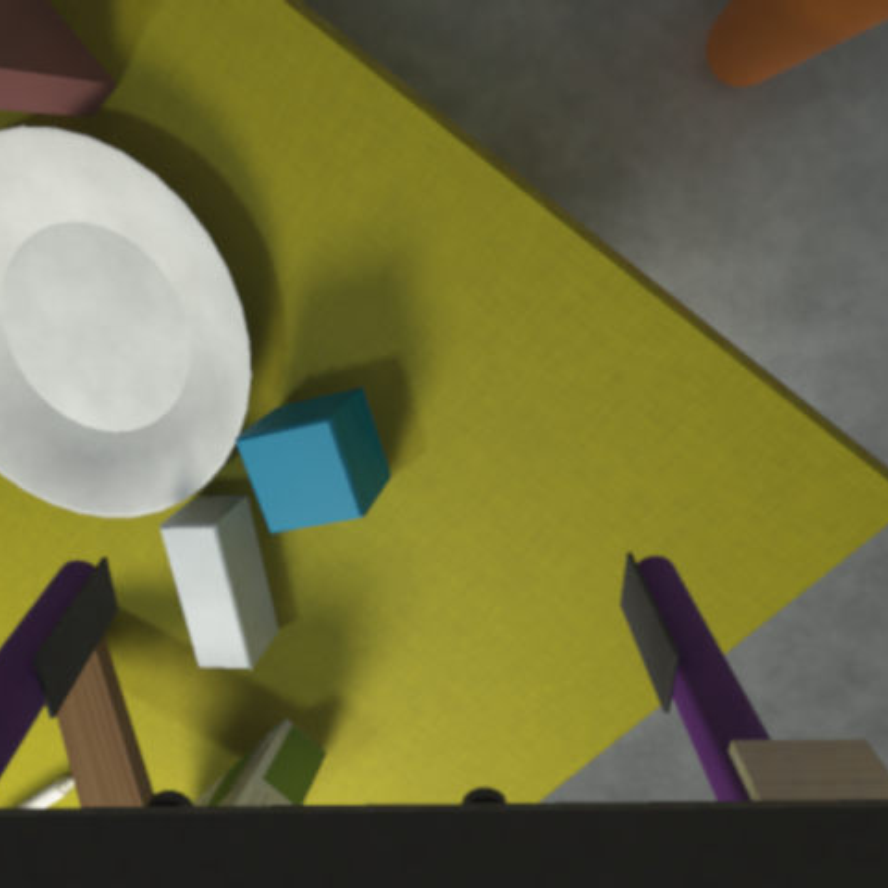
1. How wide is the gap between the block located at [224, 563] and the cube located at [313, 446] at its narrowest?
1.3 inches
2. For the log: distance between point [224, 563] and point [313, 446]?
3.4 inches
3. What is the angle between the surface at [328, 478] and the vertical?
90 deg
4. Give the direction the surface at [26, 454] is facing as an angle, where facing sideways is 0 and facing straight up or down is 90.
62 deg
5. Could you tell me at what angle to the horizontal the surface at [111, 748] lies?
35 deg
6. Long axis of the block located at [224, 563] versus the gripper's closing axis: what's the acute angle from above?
82 deg
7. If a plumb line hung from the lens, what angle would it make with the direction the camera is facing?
24 deg
